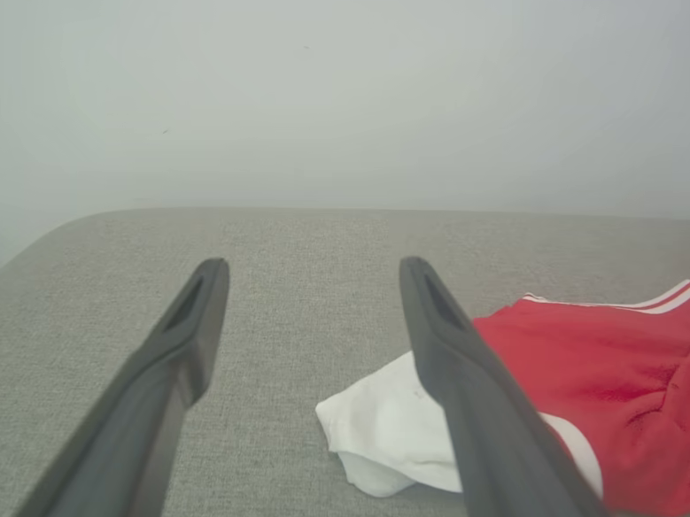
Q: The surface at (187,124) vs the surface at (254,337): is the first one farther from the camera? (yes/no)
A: Yes.
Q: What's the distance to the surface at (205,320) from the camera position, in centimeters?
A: 8.4 centimeters.
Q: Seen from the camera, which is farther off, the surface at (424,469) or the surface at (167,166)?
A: The surface at (167,166).
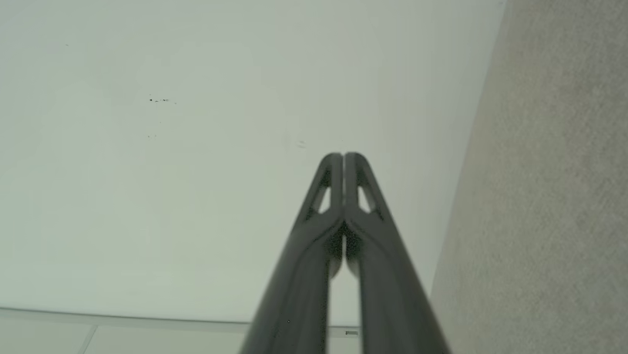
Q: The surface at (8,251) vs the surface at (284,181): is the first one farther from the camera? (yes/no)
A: Yes.
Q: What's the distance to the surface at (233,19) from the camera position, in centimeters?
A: 55.6 centimeters.
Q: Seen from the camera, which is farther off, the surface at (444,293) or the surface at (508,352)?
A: The surface at (444,293).
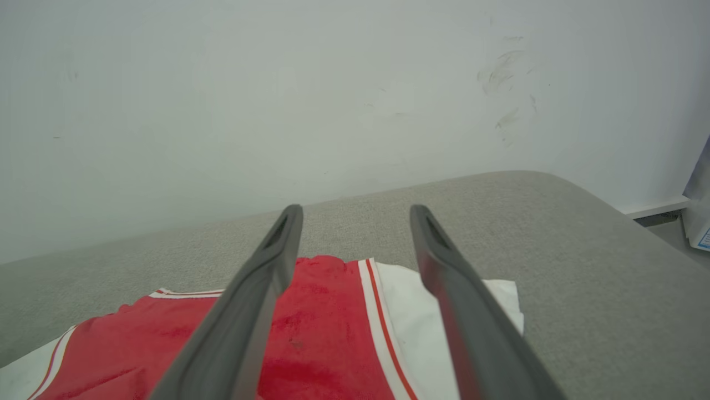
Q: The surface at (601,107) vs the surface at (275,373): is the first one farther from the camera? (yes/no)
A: Yes.
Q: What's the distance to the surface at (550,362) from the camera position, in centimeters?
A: 17.4 centimeters.
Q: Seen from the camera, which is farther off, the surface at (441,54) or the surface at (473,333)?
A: The surface at (441,54).
